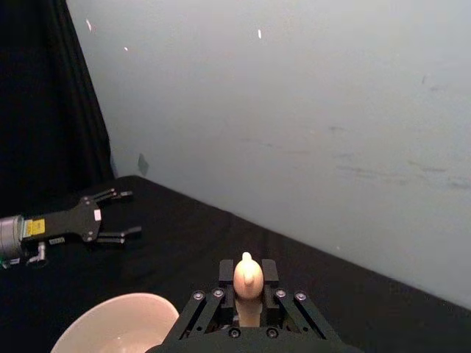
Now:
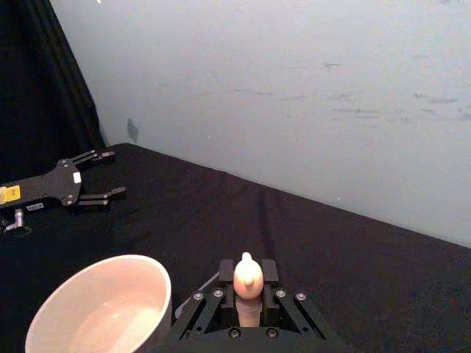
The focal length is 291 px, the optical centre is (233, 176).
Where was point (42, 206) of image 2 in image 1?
[63, 240]
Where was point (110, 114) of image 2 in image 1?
[123, 147]
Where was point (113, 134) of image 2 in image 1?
[123, 167]
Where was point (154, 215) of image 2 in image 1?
[162, 251]
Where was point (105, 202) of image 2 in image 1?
[122, 240]
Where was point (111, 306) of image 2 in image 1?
[120, 342]
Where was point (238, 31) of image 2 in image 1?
[252, 90]
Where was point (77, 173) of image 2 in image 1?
[98, 211]
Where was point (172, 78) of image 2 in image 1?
[187, 122]
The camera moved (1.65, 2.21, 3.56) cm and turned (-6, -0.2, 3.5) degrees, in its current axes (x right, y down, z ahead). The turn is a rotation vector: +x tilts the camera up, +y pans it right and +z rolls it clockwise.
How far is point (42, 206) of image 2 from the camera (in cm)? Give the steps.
Match in image 1: (63, 240)
Lens distortion: small
Corrected for the turn = (63, 240) rotated by (6, 0.2, -3.5) degrees = (71, 219)
Disparity in x = 71 − 42 = 29 px
Pixels from centre = 71 − 233 = -162 px
Depth = (focal length × move right − pixels from centre × move ahead) / disparity = (291 × 1.65 − (-162) × 3.56) / 29 = (480.15 − (-576.72)) / 29 = 1056.87 / 29 = 36.4 cm
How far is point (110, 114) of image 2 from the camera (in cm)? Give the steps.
Match in image 1: (123, 147)
Lens distortion: small
Corrected for the turn = (123, 147) rotated by (6, 0.2, -3.5) degrees = (120, 123)
Disparity in x = 120 − 110 = 10 px
Pixels from centre = 120 − 233 = -113 px
Depth = (focal length × move right − pixels from centre × move ahead) / disparity = (291 × 1.65 − (-113) × 3.56) / 10 = (480.15 − (-402.28)) / 10 = 882.43 / 10 = 88.2 cm
